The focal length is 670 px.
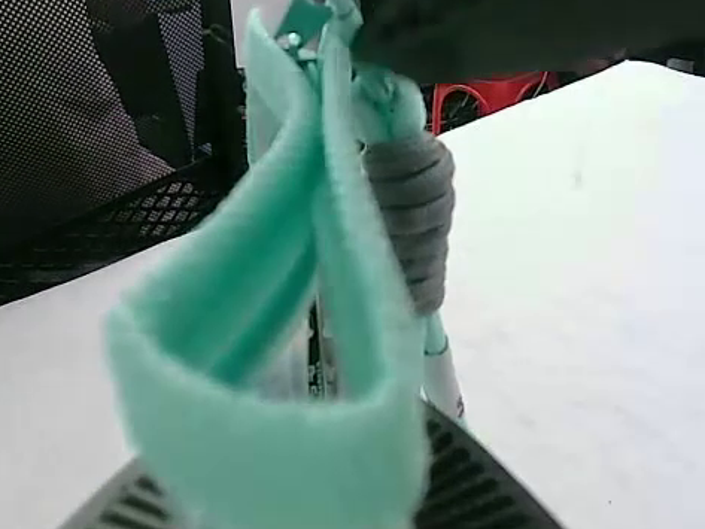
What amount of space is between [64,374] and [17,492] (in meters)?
0.075

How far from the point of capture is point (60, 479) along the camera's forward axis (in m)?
0.299

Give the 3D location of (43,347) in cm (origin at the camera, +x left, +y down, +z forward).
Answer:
(17.5, 4.7, 38.4)

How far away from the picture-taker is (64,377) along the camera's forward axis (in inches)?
14.06

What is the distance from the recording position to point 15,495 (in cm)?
29.6

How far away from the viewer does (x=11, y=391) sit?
357mm

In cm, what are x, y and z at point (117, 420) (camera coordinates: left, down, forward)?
(11.2, 7.4, 32.2)

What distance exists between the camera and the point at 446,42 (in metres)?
0.072

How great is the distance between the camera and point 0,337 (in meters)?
0.402

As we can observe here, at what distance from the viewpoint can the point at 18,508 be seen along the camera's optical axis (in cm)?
28.9

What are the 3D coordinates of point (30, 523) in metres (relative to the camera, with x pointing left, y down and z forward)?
(0.133, 0.107, 0.281)

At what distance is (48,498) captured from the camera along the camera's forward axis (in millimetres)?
290

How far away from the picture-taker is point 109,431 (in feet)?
1.041
